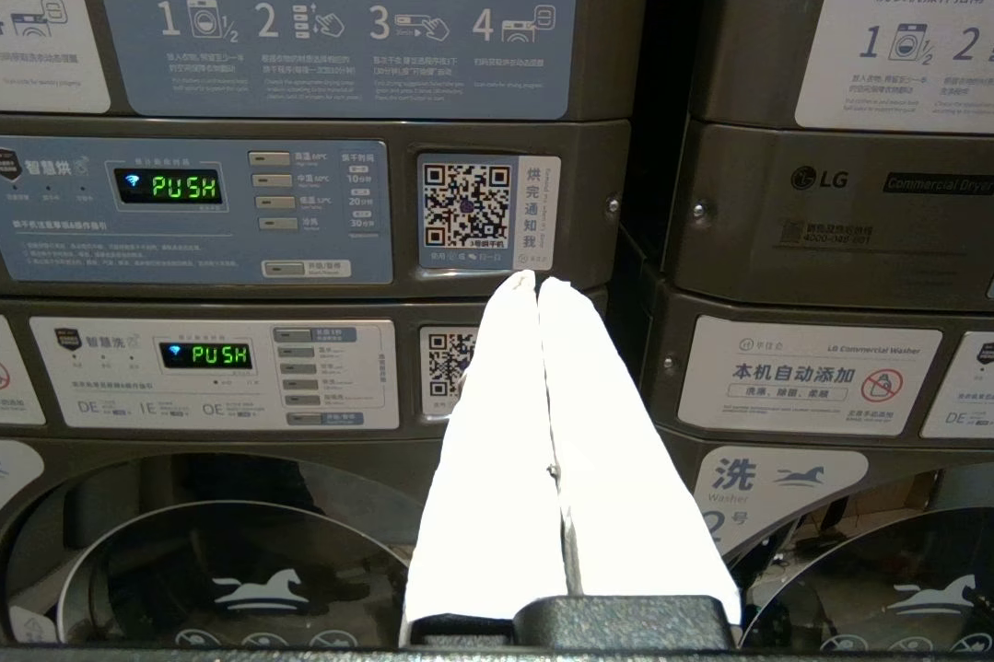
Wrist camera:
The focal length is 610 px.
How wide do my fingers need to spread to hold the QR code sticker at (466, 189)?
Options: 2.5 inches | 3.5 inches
2.5 inches
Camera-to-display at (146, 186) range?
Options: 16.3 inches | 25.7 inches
16.3 inches
